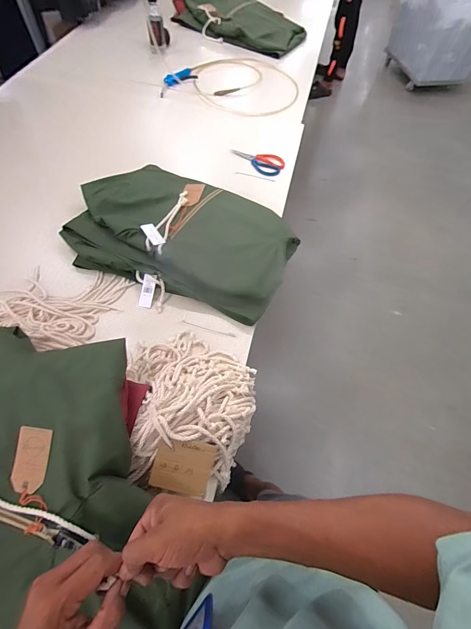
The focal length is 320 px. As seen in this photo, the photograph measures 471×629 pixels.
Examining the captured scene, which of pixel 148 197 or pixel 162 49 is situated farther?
pixel 162 49

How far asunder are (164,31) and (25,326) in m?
1.44

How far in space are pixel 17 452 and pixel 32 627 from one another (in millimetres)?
325

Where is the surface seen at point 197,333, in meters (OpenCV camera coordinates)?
(-0.089, 0.044, 0.751)

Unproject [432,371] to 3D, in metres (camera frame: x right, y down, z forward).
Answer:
(0.926, 0.268, 1.495)

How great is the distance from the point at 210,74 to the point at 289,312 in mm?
1123

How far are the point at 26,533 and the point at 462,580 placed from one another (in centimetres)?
56.5

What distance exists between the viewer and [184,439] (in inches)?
22.30

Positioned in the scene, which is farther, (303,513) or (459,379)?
(459,379)

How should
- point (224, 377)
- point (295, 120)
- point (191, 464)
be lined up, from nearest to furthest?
point (191, 464) < point (224, 377) < point (295, 120)

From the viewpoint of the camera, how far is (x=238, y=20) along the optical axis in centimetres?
147.1

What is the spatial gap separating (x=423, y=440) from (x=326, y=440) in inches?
16.32

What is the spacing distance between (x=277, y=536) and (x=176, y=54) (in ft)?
5.94

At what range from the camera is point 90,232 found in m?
0.84

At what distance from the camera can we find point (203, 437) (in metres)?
0.58

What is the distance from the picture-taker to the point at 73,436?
51.3 centimetres

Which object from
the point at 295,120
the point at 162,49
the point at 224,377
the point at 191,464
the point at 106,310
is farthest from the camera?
the point at 162,49

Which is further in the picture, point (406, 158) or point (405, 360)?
point (406, 158)

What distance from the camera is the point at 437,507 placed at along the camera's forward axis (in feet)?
0.89

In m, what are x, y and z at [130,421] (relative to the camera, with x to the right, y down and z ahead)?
(-0.182, 0.186, 0.552)

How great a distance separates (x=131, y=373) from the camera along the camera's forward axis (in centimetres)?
67.9

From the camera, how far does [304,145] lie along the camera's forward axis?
2539 millimetres

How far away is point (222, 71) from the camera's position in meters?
1.35
